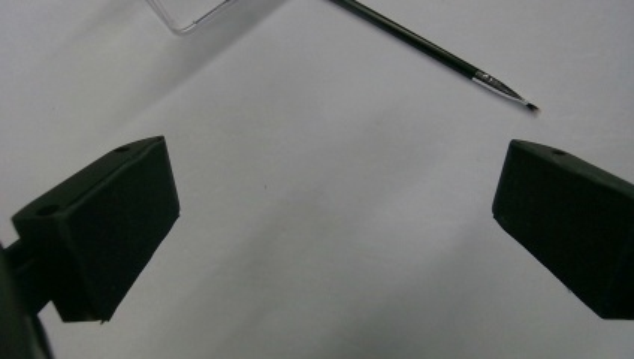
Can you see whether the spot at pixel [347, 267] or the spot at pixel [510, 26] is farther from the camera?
the spot at pixel [510, 26]
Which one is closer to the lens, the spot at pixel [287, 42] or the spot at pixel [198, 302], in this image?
the spot at pixel [198, 302]
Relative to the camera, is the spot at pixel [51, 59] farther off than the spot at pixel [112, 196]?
yes
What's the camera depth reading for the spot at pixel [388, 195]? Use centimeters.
16.0 centimetres
